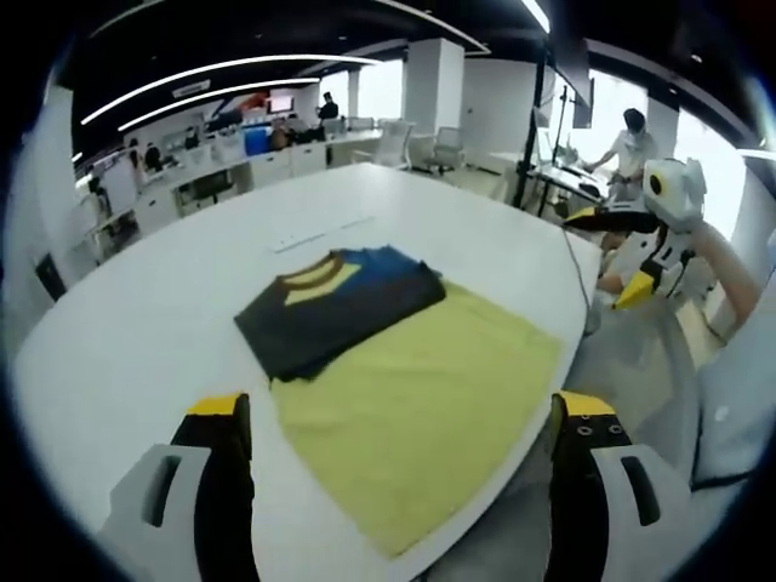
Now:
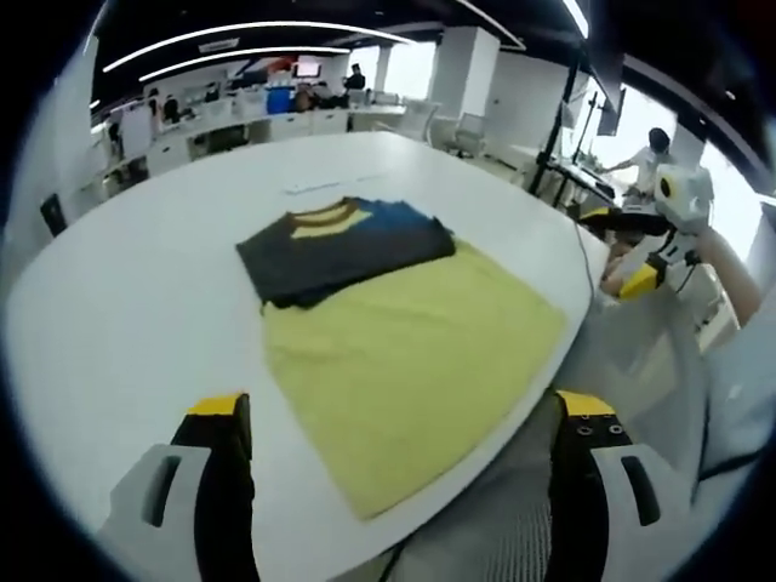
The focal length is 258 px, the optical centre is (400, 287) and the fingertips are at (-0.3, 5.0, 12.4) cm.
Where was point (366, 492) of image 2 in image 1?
[387, 535]
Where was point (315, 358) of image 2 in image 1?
[326, 428]
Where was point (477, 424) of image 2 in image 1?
[482, 465]
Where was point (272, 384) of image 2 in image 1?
[290, 456]
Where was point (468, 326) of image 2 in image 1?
[466, 374]
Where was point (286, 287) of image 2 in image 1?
[289, 360]
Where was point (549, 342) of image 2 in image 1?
[547, 373]
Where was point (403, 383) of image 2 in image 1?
[409, 440]
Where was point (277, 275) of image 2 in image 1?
[278, 348]
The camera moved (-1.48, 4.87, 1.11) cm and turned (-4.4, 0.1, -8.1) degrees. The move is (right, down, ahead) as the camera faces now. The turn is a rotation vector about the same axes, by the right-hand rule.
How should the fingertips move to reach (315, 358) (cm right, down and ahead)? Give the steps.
Same point in image 1: (326, 428)
Lens distortion: too large to triangulate
Depth ≈ 23.7 cm
Right of the camera ≈ -8.3 cm
Down from the camera ≈ 7.0 cm
Offset = (right, down, depth) - fingertips = (-8.3, 7.0, 23.7) - (-0.3, 5.0, 12.4) = (-8.0, 2.0, 11.3) cm
Would closing now pinch that exact spot? no
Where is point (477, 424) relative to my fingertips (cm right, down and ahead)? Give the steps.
Same point in image 1: (482, 465)
Lens distortion: too large to triangulate
Depth ≈ 20.9 cm
Right of the camera ≈ 7.2 cm
Down from the camera ≈ 12.9 cm
Offset = (right, down, depth) - fingertips = (7.2, 12.9, 20.9) - (-0.3, 5.0, 12.4) = (7.5, 7.9, 8.5) cm
Would closing now pinch that exact spot? no
